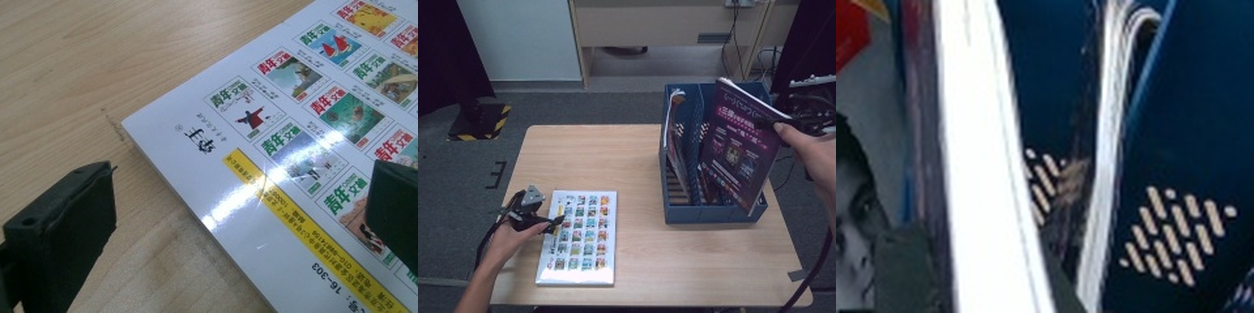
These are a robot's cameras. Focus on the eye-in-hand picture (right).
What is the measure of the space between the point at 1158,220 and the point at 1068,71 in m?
0.117

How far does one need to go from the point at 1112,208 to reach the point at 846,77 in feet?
0.585

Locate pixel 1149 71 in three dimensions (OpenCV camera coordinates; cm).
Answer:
(3.5, -2.9, 24.0)

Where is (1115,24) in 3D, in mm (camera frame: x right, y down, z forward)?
(26, -52, 275)

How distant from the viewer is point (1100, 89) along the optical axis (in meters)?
0.249

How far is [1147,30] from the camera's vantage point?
28.5cm

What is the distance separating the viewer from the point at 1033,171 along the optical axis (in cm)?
40.4

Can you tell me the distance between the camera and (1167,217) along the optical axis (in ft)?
1.310

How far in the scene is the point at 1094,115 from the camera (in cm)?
24.9

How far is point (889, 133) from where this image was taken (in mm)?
374

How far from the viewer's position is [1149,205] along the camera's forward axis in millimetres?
395

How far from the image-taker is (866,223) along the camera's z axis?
1.172ft

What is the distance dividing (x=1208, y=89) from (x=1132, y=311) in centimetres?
20.3

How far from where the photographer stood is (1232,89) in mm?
322

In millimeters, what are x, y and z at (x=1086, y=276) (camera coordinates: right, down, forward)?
(12, 36, 195)
